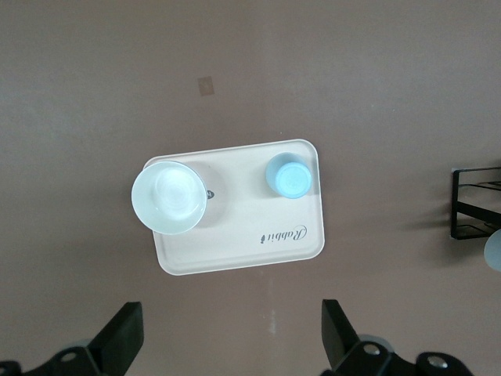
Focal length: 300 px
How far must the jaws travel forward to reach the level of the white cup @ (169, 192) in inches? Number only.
14.1
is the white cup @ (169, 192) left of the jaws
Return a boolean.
True
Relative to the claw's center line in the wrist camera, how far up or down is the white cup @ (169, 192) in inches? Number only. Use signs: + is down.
-1.2
